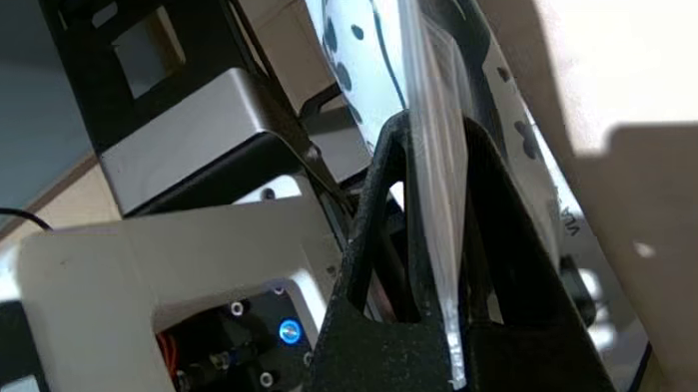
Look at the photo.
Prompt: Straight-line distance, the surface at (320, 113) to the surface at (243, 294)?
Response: 24.9 inches

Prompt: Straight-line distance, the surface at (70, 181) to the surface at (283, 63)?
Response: 29.5 inches

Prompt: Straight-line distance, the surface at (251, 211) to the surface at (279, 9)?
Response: 36.1 inches

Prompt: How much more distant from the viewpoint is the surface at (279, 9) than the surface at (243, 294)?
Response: 34.1 inches

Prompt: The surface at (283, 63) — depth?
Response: 47.7 inches

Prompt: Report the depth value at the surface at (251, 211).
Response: 14.8 inches

